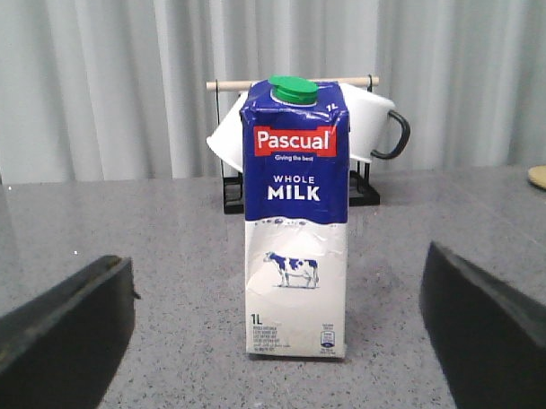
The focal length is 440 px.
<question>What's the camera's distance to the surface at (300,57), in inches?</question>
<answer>28.4 in.</answer>
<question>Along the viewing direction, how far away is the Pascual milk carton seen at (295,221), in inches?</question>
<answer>11.9 in.</answer>
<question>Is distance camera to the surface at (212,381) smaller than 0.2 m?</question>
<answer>No.</answer>
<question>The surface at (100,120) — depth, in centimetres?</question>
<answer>73.6 cm.</answer>
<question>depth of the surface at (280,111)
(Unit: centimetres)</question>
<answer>28.1 cm.</answer>
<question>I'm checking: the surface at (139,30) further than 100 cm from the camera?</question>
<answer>No.</answer>
